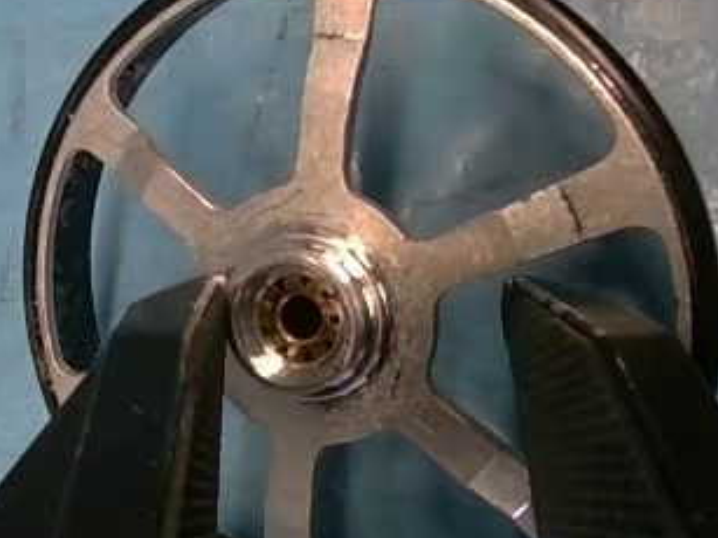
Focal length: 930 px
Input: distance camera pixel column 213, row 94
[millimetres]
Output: 138mm
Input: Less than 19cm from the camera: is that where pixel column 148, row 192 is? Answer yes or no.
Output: yes
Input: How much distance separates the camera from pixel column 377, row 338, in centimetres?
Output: 11.0cm
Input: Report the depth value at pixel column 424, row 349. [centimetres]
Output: 11.2cm
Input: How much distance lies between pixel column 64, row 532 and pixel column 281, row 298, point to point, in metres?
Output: 0.052m
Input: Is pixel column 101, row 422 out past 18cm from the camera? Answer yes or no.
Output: no
